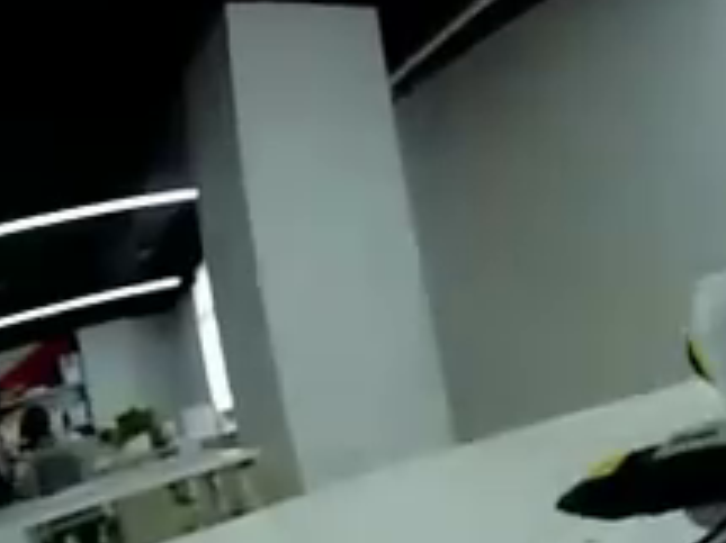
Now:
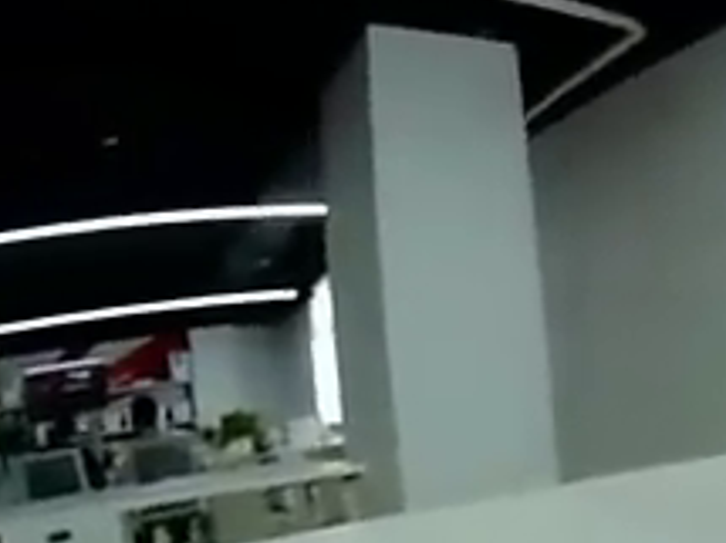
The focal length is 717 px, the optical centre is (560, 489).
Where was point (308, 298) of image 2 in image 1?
[191, 284]
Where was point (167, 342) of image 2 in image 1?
[55, 346]
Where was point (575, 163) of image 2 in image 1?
[443, 123]
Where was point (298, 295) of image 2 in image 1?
[181, 282]
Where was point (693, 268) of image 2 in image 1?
[570, 216]
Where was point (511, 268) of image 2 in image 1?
[386, 234]
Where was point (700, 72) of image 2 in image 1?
[566, 21]
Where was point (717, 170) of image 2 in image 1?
[588, 117]
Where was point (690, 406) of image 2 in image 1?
[578, 354]
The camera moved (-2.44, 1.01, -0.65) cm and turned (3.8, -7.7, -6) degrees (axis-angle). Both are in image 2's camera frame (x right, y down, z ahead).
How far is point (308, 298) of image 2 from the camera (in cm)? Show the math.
Same point in image 1: (191, 284)
Lens distortion: too large to triangulate
Estimated depth ≈ 456.1 cm
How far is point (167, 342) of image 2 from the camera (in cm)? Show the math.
Same point in image 1: (55, 346)
Lens distortion: too large to triangulate
Estimated depth ≈ 442.0 cm
